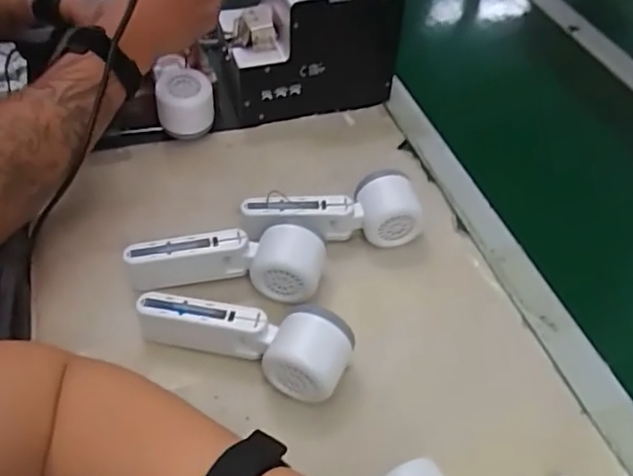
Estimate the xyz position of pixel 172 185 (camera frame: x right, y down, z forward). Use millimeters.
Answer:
(-147, -53, 599)

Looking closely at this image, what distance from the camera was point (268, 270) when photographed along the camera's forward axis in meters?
0.485

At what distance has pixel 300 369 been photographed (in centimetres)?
42.8

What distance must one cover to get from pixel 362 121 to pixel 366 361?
0.315 metres

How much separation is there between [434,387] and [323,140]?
312 mm

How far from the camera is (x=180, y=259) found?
495mm

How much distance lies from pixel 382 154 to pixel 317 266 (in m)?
0.200

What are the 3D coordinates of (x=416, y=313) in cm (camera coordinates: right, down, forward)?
(8.7, 6.6, 51.5)

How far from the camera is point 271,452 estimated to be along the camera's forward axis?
0.972 ft

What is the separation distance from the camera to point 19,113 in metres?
0.459

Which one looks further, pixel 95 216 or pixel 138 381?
pixel 95 216

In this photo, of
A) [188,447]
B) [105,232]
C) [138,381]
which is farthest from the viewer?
[105,232]

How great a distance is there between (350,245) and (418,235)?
6.6cm

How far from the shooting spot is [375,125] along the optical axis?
0.684 meters

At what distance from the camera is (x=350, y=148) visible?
25.64 inches

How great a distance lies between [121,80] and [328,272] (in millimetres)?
249

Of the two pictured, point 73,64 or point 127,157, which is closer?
point 73,64

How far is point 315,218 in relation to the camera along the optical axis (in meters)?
0.539

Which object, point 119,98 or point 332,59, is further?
point 332,59

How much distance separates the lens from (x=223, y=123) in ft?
2.158

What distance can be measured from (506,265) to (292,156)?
0.819 feet

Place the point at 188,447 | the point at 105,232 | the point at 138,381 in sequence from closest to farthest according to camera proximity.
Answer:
the point at 188,447
the point at 138,381
the point at 105,232

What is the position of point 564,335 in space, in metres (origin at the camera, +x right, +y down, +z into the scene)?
(0.213, 0.083, 0.505)
